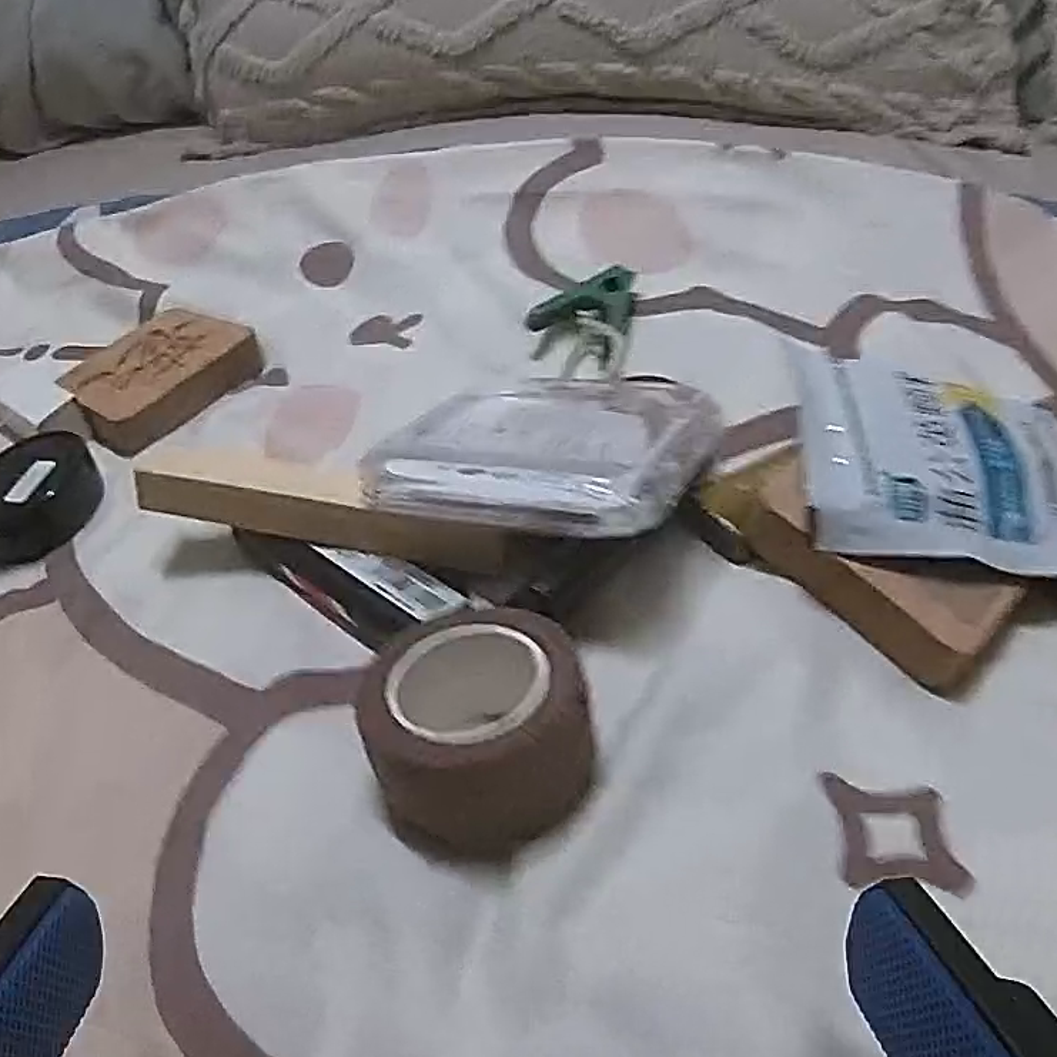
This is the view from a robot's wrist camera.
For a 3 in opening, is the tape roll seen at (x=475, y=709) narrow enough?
Yes.
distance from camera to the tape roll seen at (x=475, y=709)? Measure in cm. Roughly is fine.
Around 15 cm.
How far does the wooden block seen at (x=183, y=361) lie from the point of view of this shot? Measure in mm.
It's roughly 293 mm from the lens.
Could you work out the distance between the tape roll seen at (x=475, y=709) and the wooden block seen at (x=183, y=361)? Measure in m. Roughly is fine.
Roughly 0.21 m.
